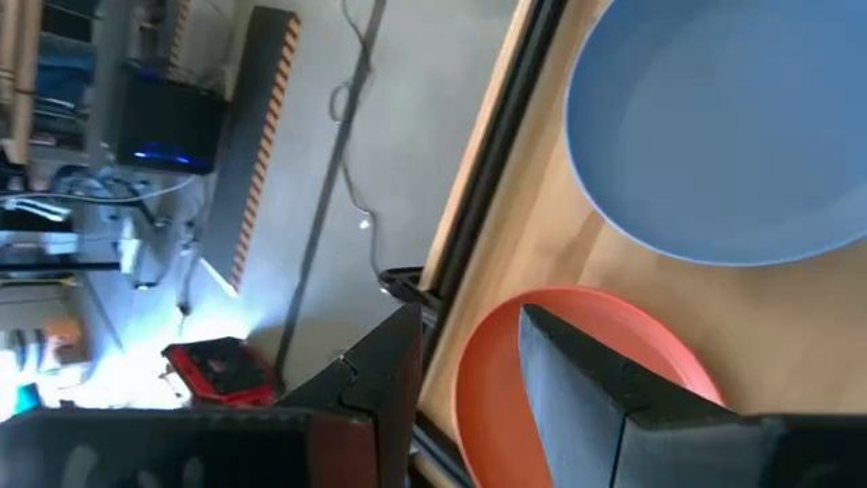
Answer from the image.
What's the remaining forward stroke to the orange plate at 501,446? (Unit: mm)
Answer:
Estimated 182mm.
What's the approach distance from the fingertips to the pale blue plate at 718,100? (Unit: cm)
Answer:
Looks like 19.0cm.
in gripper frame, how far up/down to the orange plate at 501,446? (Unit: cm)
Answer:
The gripper's vertical error to the orange plate at 501,446, expressed in its own frame, is 21.7cm down.
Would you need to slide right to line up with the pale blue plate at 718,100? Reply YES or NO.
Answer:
YES
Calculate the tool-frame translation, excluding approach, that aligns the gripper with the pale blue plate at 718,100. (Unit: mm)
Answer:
It's 165mm to the right and 49mm up in the gripper's frame.
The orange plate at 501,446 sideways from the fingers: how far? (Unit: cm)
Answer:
4.2cm to the right.
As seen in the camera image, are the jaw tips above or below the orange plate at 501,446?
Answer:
The jaw tips appear above the orange plate at 501,446 in the camera image.
